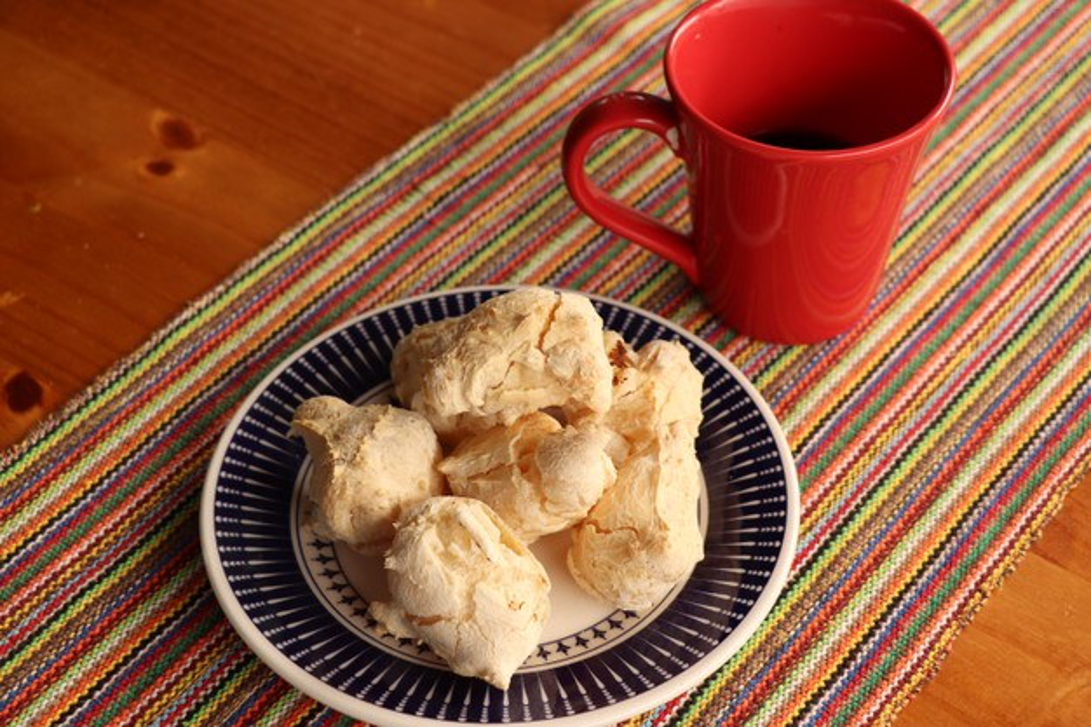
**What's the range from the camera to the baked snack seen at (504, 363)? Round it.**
The baked snack seen at (504, 363) sits 51 cm from the camera.

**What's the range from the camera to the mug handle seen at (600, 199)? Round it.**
The mug handle seen at (600, 199) sits 61 cm from the camera.

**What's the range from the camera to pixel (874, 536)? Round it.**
Pixel (874, 536) sits 56 cm from the camera.

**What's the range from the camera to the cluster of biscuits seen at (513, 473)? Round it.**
The cluster of biscuits seen at (513, 473) sits 50 cm from the camera.

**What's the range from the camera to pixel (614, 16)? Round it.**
Pixel (614, 16) sits 73 cm from the camera.

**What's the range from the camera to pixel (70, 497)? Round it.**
Pixel (70, 497) sits 57 cm from the camera.

